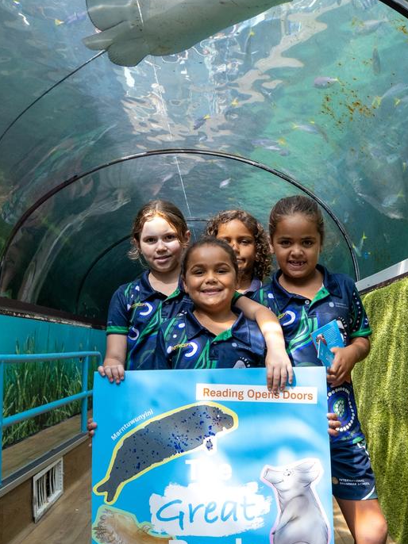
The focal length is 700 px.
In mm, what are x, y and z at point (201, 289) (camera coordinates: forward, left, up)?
(2182, 8, -56)

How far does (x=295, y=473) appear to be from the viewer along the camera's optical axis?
1917 mm

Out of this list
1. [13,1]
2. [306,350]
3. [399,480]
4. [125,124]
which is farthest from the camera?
[125,124]

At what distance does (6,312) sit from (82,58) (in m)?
2.52

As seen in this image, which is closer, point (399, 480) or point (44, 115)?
point (399, 480)

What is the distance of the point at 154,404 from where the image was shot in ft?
6.61

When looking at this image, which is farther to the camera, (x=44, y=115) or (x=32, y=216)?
(x=32, y=216)

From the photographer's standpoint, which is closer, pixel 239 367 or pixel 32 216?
pixel 239 367

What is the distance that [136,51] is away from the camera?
600 centimetres

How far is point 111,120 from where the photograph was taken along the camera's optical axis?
24.6 ft

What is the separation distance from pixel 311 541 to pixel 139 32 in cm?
472

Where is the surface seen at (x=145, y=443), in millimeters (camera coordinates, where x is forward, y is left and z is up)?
(1996, 165, -487)

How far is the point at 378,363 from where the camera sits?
4.44 metres

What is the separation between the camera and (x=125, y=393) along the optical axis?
6.70 ft

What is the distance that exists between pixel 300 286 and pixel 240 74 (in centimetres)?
441

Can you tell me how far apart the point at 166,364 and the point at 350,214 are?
21.0 ft

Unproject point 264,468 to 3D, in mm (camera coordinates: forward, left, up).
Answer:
(1938, -169, -545)

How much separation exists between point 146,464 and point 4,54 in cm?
460

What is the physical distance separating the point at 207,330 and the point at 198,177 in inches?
295

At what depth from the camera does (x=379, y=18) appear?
498cm

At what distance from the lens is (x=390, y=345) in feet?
13.5

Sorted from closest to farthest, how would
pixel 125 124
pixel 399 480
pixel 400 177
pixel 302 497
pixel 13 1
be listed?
pixel 302 497
pixel 399 480
pixel 13 1
pixel 400 177
pixel 125 124

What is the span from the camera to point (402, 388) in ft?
12.3
